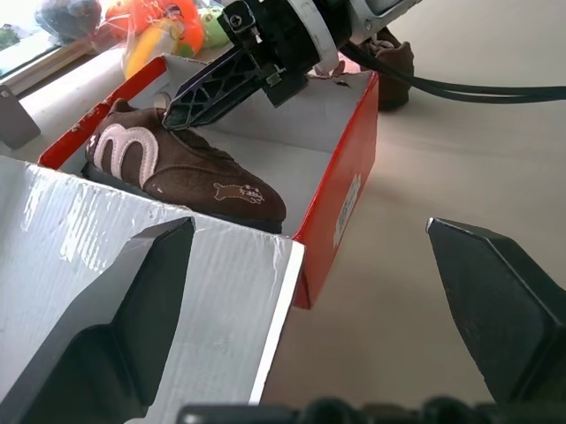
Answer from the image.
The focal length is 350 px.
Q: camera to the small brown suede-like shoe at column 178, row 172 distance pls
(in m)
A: 0.206 metres, roughly.
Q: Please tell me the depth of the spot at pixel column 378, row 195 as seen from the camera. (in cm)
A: About 28.8 centimetres from the camera.
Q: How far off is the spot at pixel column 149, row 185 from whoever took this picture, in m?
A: The camera is 0.209 metres from the spot at pixel column 149, row 185.
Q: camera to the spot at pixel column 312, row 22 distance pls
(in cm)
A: Depth: 18.3 centimetres.
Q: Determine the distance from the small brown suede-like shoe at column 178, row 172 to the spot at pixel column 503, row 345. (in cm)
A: Estimated: 18.1 centimetres.
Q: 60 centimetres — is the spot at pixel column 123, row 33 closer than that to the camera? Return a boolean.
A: True
